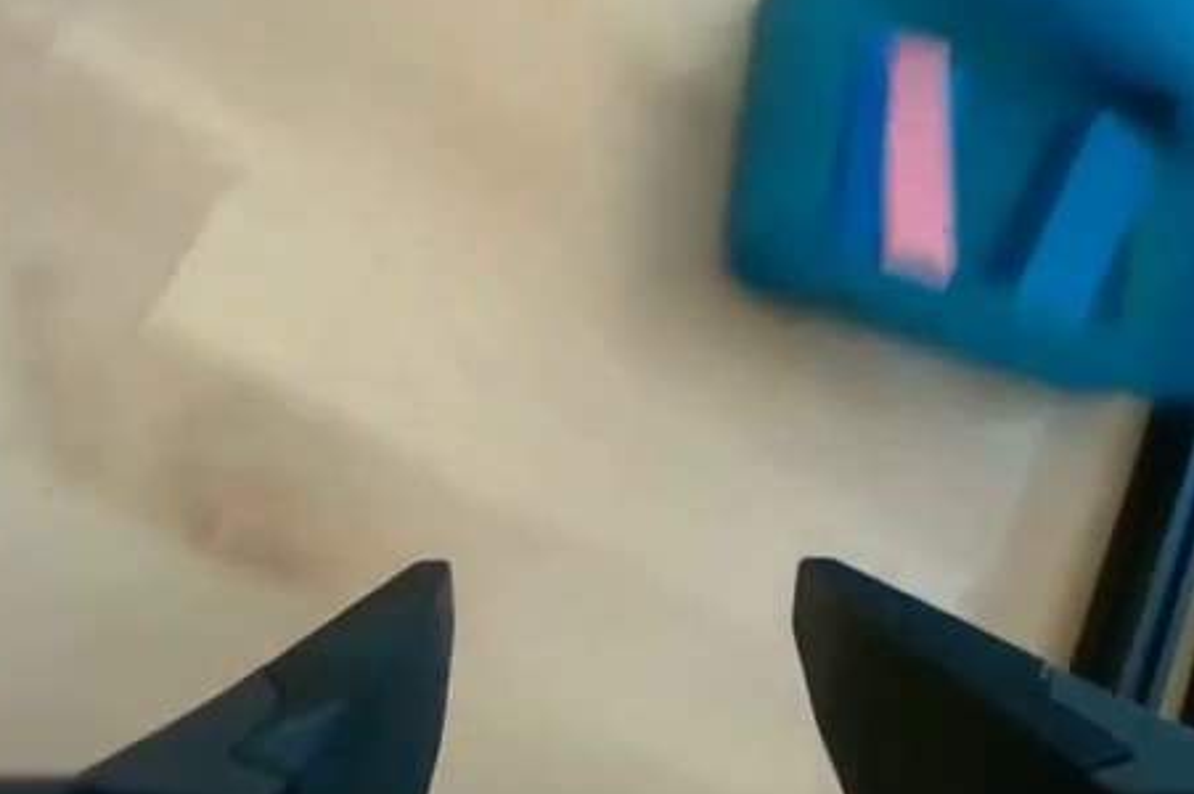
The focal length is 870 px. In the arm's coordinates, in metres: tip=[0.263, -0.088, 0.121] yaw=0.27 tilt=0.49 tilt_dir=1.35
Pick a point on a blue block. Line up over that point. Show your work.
Blue block: pixel (1065, 205)
Spot straight below the gripper: (485, 556)
Gap right in the picture ≈ 0.198 m
Gap up in the picture ≈ 0.119 m
Picture right, in the arm's axes = (cos(yaw), sin(yaw)) = (cos(0.27), sin(0.27)) = (0.964, 0.267)
Picture up, in the arm's axes = (-sin(yaw), cos(yaw)) = (-0.267, 0.964)
Move = gap right * picture right + gap up * picture up = 0.198 * (0.964, 0.267) + 0.119 * (-0.267, 0.964) = (0.159, 0.168) m
Target = tip + move = (0.263, -0.088) + (0.159, 0.168) = (0.422, 0.080) m
Distance to move = sqrt(0.159^2 + 0.168^2) = 0.231 m
Lined up to begin with (within 0.02 m)? 0.231 >= 0.02, so no
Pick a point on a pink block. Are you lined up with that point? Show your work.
Pink block: pixel (919, 152)
Spot straight below the gripper: (485, 556)
Gap right in the picture ≈ 0.117 m
Gap up in the picture ≈ 0.114 m
Picture right, in the arm's axes = (cos(yaw), sin(yaw)) = (cos(0.27), sin(0.27)) = (0.964, 0.267)
Picture up, in the arm's axes = (-sin(yaw), cos(yaw)) = (-0.267, 0.964)
Move = gap right * picture right + gap up * picture up = 0.117 * (0.964, 0.267) + 0.114 * (-0.267, 0.964) = (0.082, 0.141) m
Target = tip + move = (0.263, -0.088) + (0.082, 0.141) = (0.345, 0.053) m
Distance to move = sqrt(0.082^2 + 0.141^2) = 0.163 m
Lined up (within 0.02 m)? 0.163 >= 0.02, so no
